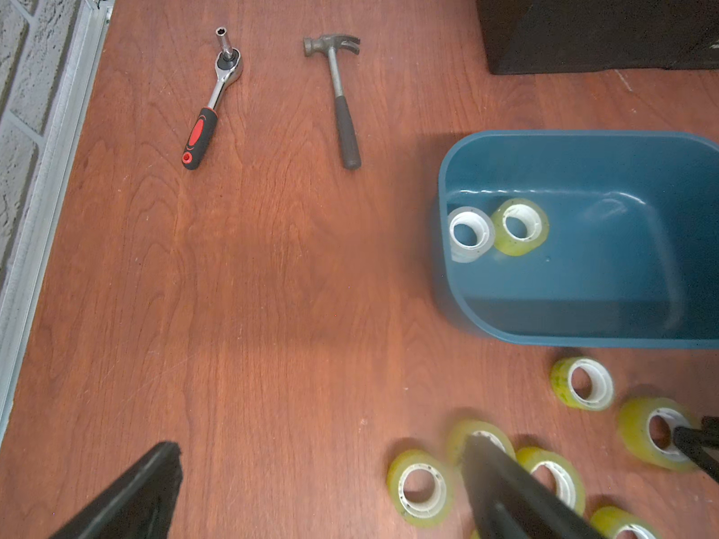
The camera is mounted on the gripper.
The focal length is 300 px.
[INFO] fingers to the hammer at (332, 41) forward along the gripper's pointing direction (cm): 37.2
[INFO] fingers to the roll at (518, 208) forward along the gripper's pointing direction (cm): 21.8
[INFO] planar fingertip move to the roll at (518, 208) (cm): right: 18.1 / up: 1.3
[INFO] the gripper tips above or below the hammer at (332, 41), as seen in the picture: below
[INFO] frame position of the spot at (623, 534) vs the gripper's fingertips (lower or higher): lower
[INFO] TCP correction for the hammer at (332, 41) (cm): right: 0.9 / up: 15.8
